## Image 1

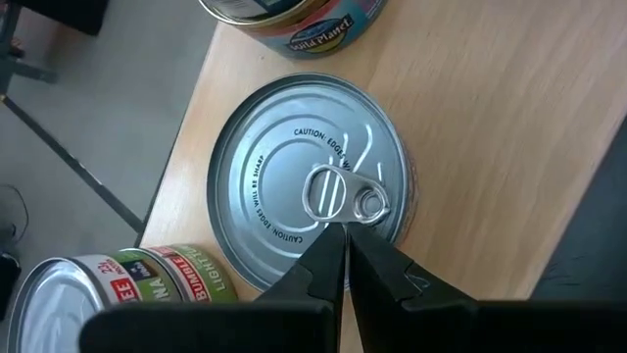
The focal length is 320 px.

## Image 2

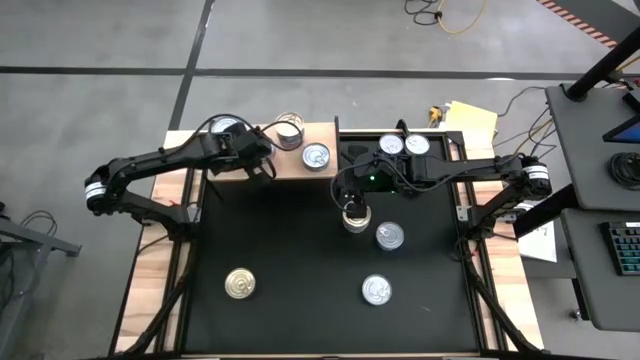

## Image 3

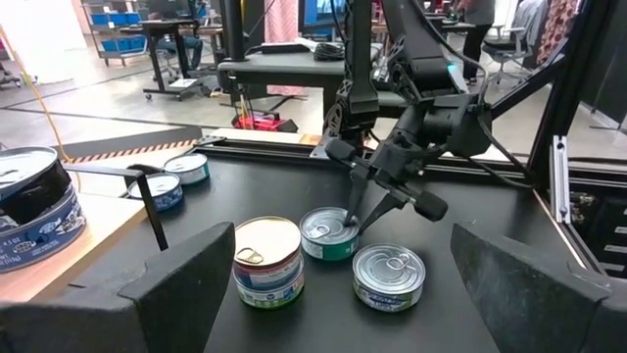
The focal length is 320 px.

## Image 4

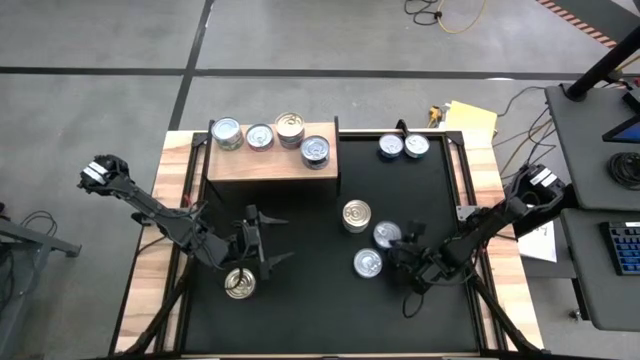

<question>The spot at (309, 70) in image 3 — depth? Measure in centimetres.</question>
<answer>94.0 cm</answer>
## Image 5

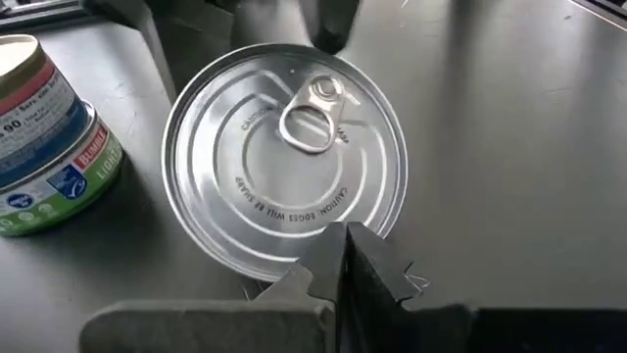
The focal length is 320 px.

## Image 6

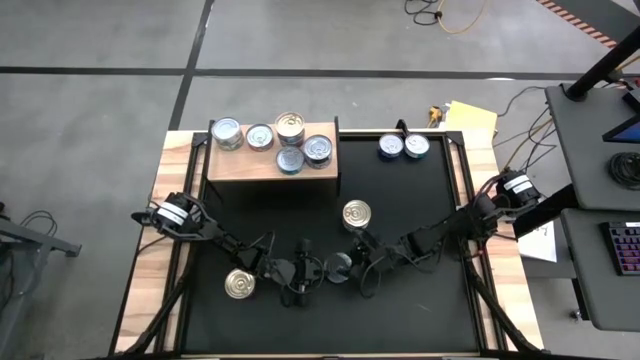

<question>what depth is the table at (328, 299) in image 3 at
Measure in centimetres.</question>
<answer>38.3 cm</answer>
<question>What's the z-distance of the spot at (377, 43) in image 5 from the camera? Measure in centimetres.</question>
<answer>26.2 cm</answer>
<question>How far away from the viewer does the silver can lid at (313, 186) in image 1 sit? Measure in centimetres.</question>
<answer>11.9 cm</answer>
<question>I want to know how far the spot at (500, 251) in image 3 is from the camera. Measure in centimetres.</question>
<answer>8.2 cm</answer>
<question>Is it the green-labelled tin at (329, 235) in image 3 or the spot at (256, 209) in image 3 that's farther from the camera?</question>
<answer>the spot at (256, 209) in image 3</answer>
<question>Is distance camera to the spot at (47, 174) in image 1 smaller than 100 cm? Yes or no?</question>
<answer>no</answer>
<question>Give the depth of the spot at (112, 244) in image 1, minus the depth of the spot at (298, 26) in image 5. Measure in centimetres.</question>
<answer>145.6 cm</answer>
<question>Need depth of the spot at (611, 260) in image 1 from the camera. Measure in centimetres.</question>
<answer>21.2 cm</answer>
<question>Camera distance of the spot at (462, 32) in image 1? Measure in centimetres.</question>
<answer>12.7 cm</answer>
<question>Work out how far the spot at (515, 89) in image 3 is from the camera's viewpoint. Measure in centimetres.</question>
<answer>52.8 cm</answer>
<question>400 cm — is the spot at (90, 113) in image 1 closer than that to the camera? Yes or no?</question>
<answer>yes</answer>
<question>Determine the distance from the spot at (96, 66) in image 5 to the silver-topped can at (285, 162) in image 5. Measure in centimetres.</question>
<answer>31.4 cm</answer>
